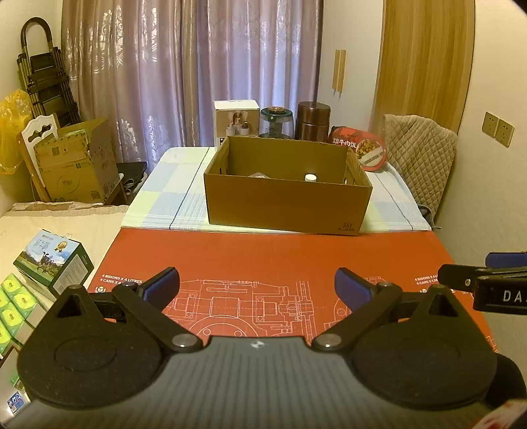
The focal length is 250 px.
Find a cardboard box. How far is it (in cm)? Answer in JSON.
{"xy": [284, 201], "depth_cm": 47.7}
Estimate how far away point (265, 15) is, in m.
1.16
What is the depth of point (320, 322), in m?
0.35
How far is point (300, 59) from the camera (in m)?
1.36
